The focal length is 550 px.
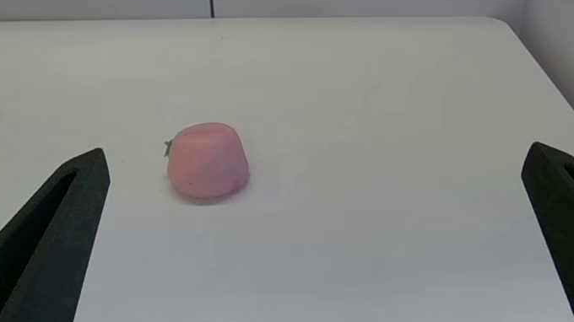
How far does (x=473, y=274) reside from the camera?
0.392 meters

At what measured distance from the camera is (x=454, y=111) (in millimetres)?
558

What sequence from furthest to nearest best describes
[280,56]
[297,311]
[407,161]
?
[280,56] → [407,161] → [297,311]

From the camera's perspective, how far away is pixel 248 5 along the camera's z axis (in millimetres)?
708

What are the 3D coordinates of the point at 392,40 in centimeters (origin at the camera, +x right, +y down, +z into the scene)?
(12.5, -14.4, 68.2)

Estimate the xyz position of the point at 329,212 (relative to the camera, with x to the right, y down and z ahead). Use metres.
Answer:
(0.032, 0.041, 0.432)

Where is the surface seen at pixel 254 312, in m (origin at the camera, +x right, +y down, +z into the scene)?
(-0.022, 0.100, 0.355)

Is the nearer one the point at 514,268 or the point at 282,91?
the point at 514,268

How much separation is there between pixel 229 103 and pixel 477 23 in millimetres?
372

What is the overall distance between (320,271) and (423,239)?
85 millimetres

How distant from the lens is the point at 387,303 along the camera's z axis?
368 millimetres

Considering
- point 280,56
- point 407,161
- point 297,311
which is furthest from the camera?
point 280,56

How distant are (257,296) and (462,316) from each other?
0.135 metres

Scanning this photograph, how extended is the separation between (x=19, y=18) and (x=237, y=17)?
0.292 m

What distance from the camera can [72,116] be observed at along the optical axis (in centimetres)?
52.7

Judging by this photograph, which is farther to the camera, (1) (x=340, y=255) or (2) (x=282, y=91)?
(2) (x=282, y=91)

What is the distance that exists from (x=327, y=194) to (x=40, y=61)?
1.273 ft

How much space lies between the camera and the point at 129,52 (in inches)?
24.88

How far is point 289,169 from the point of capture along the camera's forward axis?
474mm

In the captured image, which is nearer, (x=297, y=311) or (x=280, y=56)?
(x=297, y=311)

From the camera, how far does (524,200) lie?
1.494 feet

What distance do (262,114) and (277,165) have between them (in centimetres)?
8.1

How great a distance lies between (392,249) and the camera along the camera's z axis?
0.406m
